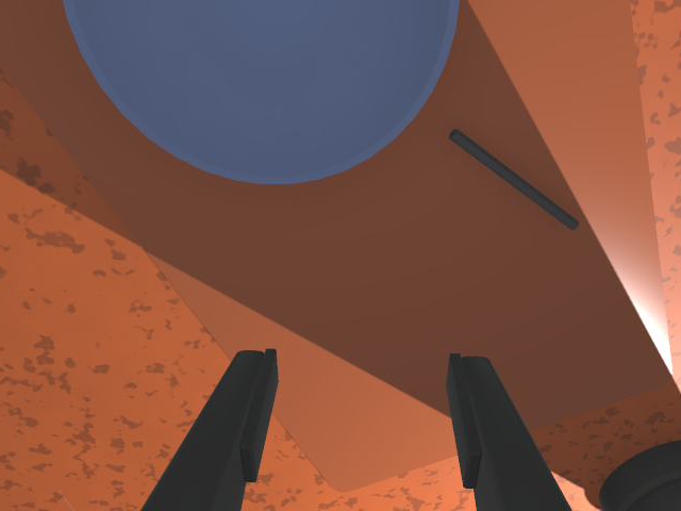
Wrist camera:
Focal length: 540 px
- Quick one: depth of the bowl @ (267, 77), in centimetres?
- 19.0 centimetres
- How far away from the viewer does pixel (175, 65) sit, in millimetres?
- 183 millimetres
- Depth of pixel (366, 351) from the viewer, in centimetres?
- 27.0 centimetres
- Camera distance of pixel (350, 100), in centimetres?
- 19.1 centimetres
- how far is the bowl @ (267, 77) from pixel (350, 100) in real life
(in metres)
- 0.030 metres
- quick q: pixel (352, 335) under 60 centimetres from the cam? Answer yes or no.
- Yes
